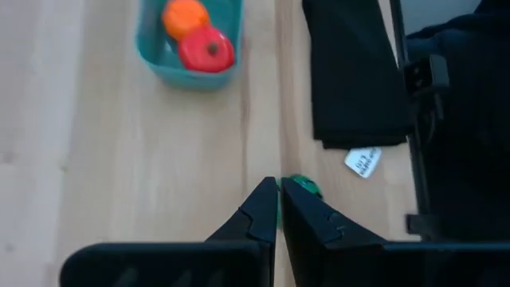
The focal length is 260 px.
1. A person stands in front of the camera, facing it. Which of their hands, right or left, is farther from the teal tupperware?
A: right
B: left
B
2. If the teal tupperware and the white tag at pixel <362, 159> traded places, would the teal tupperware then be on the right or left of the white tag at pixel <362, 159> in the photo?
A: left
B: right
B
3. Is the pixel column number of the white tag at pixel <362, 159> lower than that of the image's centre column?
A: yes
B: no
B
